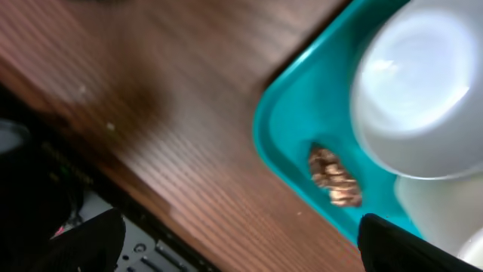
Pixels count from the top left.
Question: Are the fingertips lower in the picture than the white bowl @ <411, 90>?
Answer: yes

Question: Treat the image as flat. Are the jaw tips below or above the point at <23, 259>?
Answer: above

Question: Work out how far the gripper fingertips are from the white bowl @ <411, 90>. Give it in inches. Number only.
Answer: 6.8

